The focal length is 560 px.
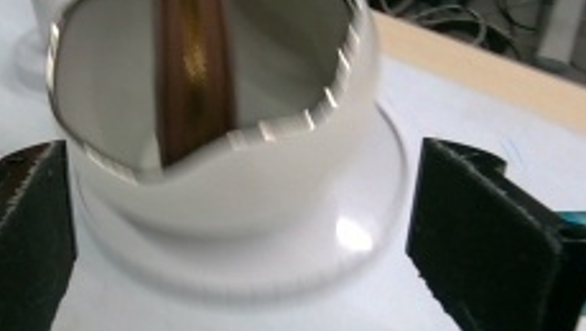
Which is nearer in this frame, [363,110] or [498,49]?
[363,110]

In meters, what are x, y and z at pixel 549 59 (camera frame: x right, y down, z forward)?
(0.585, -0.242, 1.431)

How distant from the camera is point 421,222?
0.11m

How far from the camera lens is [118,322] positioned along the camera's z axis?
0.726 ft

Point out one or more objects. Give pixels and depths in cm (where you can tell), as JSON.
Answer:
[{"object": "bowl", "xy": [220, 176], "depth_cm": 18.1}, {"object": "brown band", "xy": [194, 44]}]

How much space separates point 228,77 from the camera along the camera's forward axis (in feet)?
0.60

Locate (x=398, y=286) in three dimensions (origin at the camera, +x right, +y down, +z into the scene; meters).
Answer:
(0.045, 0.053, 0.250)

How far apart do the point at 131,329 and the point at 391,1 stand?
1548 millimetres

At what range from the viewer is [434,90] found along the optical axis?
353 mm

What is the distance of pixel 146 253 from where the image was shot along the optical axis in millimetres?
232

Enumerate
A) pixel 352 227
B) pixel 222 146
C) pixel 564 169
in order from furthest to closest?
pixel 564 169 > pixel 352 227 > pixel 222 146

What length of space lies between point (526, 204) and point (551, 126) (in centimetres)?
27.3

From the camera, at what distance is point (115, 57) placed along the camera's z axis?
238 mm

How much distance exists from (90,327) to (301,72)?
0.14 m

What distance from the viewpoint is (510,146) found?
324mm

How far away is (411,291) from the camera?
24.9 centimetres

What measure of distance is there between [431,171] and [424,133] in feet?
0.72
